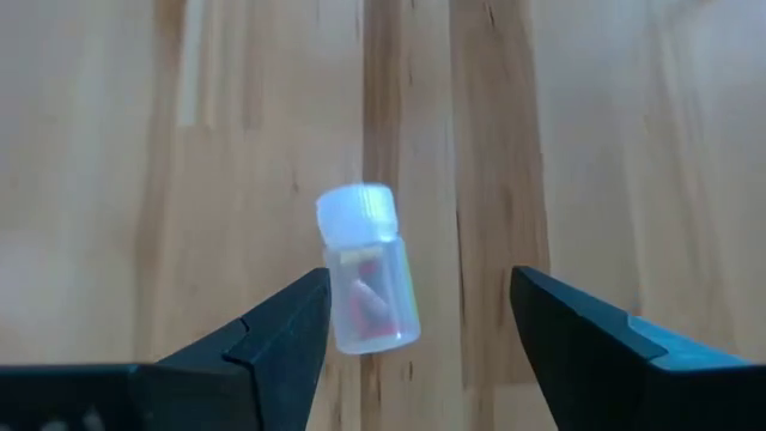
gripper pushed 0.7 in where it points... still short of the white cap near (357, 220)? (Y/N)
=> Y
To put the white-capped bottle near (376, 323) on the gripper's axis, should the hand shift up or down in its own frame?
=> Move the gripper down.
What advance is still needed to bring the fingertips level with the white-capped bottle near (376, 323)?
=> 0.028 m from the fingertips.
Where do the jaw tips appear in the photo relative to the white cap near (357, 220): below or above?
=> The jaw tips appear below the white cap near (357, 220) in the photo.
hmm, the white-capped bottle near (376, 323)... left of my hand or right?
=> Left, judging by the image.
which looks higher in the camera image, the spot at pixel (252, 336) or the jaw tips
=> In the camera image, the jaw tips appear higher than the spot at pixel (252, 336).
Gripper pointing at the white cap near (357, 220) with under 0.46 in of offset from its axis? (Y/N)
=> N
